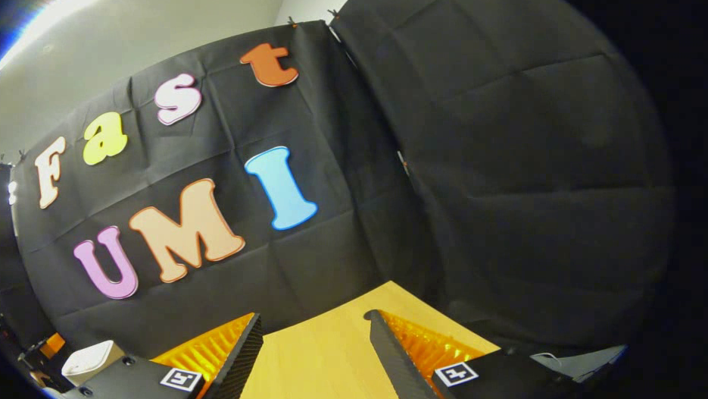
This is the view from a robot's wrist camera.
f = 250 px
### The surface at (x=269, y=87) vs the surface at (x=341, y=326): is the first one farther from the camera? Answer in JSON.
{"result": true}

### The surface at (x=386, y=247) vs the surface at (x=276, y=355): is the first one farther from the camera? Answer in JSON.
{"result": true}

### In this picture, how far from the camera is the surface at (x=307, y=130) in inches? Answer in JSON.
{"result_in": 37.7}

### what is distance of the surface at (x=206, y=55) to the camera
Report lengths in inches. Answer in JSON.
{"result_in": 32.9}

### Give me the depth of the surface at (x=438, y=221). Report lengths in inches. Answer in JSON.
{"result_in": 41.4}

